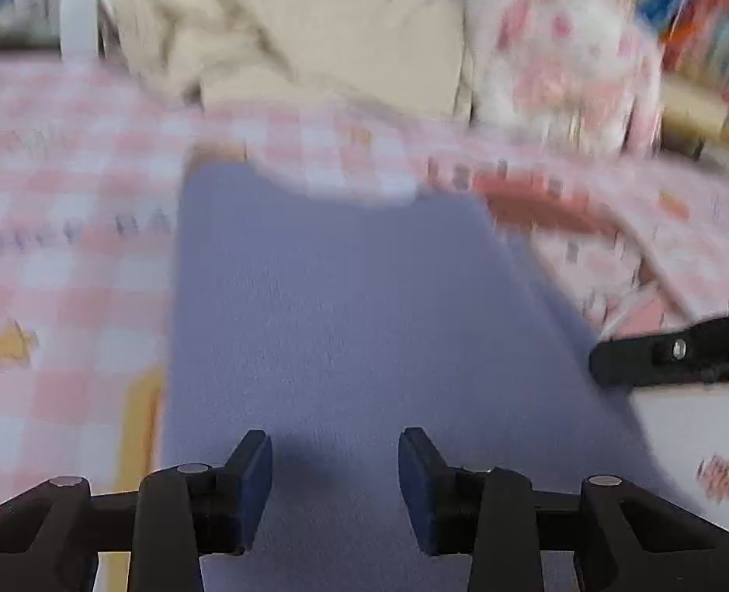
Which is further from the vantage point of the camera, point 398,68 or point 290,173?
point 398,68

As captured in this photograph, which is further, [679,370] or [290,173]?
[290,173]

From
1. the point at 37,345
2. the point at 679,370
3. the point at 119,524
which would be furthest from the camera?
the point at 37,345

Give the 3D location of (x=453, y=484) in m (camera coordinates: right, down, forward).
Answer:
(0.017, 0.035, 0.102)

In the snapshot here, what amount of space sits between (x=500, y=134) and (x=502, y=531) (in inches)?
18.41

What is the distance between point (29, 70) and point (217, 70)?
0.605 ft

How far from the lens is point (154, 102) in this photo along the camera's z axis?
0.416 metres

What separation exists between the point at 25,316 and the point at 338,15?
356 millimetres

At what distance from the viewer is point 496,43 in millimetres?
459

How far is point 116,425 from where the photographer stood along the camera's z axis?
0.727 feet

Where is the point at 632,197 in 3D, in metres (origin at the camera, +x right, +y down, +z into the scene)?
(0.242, -0.089, 0.479)

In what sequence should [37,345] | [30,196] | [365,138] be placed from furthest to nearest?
[365,138] > [30,196] > [37,345]

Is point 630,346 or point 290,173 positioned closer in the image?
point 630,346

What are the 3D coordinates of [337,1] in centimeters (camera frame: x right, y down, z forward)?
(-2.1, -25.5, 45.6)

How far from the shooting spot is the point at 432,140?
0.460m

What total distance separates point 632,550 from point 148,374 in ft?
0.721

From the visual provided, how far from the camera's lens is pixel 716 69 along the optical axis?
58.2 centimetres

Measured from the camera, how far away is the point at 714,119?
1.938 ft

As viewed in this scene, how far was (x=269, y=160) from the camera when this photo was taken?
0.388 metres

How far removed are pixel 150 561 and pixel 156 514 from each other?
1.3cm

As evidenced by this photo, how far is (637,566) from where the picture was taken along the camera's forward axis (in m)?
0.065

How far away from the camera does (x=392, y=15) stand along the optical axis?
46.3 centimetres

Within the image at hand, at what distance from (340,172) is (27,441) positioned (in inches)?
10.51
